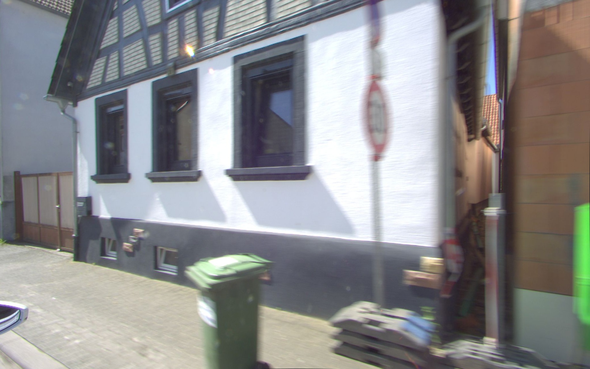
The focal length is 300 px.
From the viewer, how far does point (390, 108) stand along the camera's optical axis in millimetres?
2692

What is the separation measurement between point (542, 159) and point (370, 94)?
1.72 m

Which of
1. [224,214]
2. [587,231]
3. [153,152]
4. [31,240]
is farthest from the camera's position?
[31,240]

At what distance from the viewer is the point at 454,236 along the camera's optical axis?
308 cm

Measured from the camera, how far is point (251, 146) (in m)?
3.96

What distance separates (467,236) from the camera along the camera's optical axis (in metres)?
5.30

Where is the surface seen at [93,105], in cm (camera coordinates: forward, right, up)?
(602, -403, 161)

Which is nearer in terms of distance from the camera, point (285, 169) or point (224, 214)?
point (285, 169)

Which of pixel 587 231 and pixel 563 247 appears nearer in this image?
pixel 587 231

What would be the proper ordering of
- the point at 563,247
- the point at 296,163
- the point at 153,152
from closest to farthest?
the point at 563,247
the point at 296,163
the point at 153,152

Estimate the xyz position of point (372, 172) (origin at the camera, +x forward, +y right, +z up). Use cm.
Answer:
(304, 78, 17)

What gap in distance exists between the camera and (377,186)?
2.91m

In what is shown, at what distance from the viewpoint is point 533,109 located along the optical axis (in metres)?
2.70

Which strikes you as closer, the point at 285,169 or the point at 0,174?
the point at 285,169

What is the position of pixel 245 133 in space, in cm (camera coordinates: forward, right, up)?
(395, -65, 71)

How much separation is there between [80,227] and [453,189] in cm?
688

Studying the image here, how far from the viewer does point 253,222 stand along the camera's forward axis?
12.7ft

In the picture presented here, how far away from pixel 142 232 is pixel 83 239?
206 centimetres

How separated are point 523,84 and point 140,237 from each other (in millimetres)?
5491

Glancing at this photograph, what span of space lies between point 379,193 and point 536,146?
1518mm

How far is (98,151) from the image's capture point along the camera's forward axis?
231 inches

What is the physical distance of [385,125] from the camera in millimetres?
2595

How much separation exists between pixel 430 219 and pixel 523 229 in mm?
840
